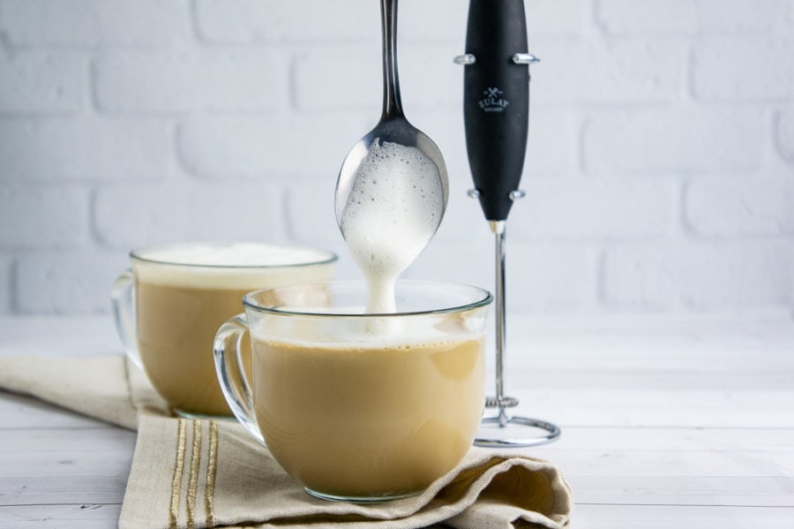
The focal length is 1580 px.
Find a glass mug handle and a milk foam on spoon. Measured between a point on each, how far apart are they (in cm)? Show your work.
Glass mug handle: at (235, 373), depth ≈ 76.6 cm
Milk foam on spoon: at (391, 217), depth ≈ 75.0 cm
Gap in the image plane ≈ 10.6 cm
Depth gap = 76.6 − 75.0 = 1.6 cm
Distance = √(gap in the image plane² + depth gap²) = √(10.6² + 1.6²) = 10.7 cm
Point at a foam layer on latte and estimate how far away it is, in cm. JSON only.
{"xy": [231, 266], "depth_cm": 83.1}
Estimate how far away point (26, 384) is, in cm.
92.4
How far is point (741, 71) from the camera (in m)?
1.238
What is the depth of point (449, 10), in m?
1.220
